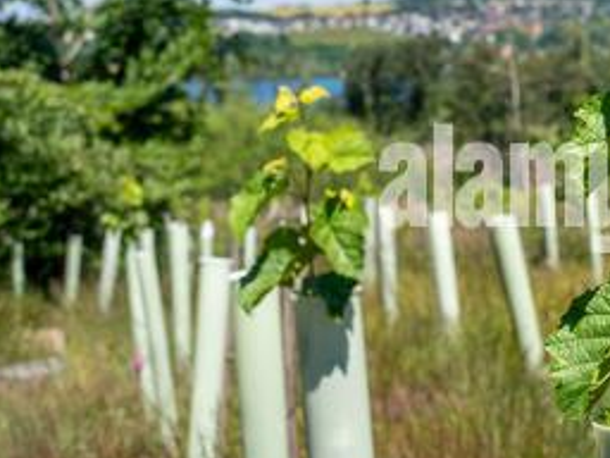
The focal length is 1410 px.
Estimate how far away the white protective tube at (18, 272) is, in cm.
924.2
